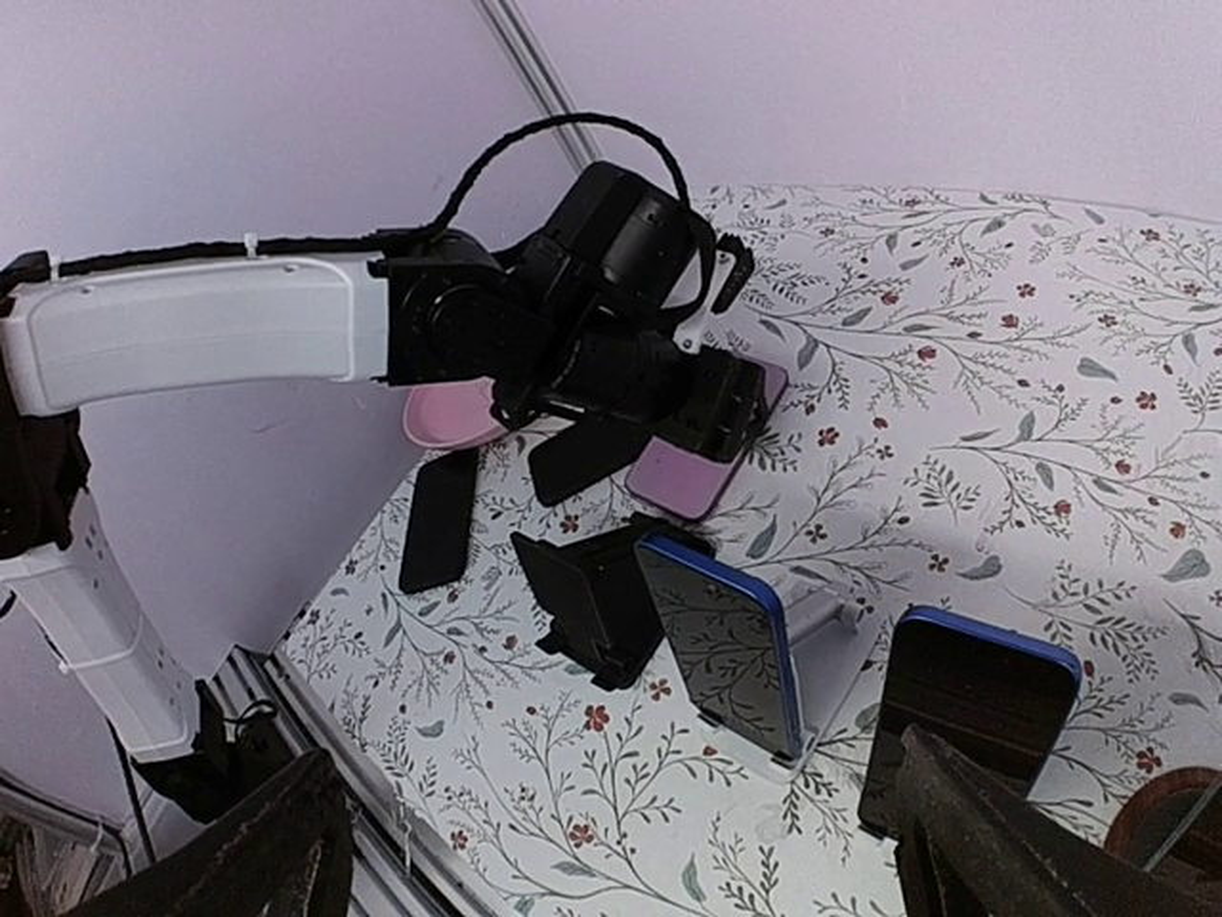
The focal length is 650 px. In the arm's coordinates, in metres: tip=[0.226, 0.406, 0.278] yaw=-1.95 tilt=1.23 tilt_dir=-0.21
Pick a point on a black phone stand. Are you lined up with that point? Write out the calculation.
Black phone stand: pixel (587, 583)
Spot straight below the gripper: (853, 876)
Error right in the picture ≈ -0.099 m
Error up in the picture ≈ 0.160 m
Picture right, in the arm's axes = (cos(yaw), sin(yaw)) = (cos(-1.95), sin(-1.95)) = (-0.370, -0.929)
Picture up, in the arm's axes = (-sin(yaw), cos(yaw)) = (0.929, -0.370)
Move = error right · picture right + error up · picture up = -0.099 · (-0.370, -0.929) + 0.160 · (0.929, -0.370) = (0.185, 0.033) m
New position = tip + move = (0.226, 0.406) + (0.185, 0.033) = (0.411, 0.439) m
Distance to move = √(0.185² + 0.033²) = 0.188 m
Lined up (within 0.02 m)? 0.188 ≥ 0.02, so no
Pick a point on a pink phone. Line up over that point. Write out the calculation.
Pink phone: pixel (680, 482)
Spot straight below the gripper: (853, 876)
Error right in the picture ≈ -0.070 m
Error up in the picture ≈ 0.286 m
Picture right, in the arm's axes = (cos(yaw), sin(yaw)) = (cos(-1.95), sin(-1.95)) = (-0.370, -0.929)
Picture up, in the arm's axes = (-sin(yaw), cos(yaw)) = (0.929, -0.370)
Move = error right · picture right + error up · picture up = -0.070 · (-0.370, -0.929) + 0.286 · (0.929, -0.370) = (0.292, -0.041) m
New position = tip + move = (0.226, 0.406) + (0.292, -0.041) = (0.518, 0.365) m
Distance to move = √(0.292² + (-0.041)²) = 0.295 m
Already lined up (within 0.02 m)? 0.295 ≥ 0.02, so no
